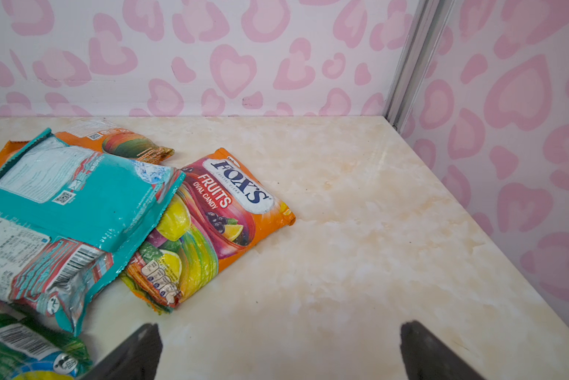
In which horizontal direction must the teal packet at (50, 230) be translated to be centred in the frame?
right
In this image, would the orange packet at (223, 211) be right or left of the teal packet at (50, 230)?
right
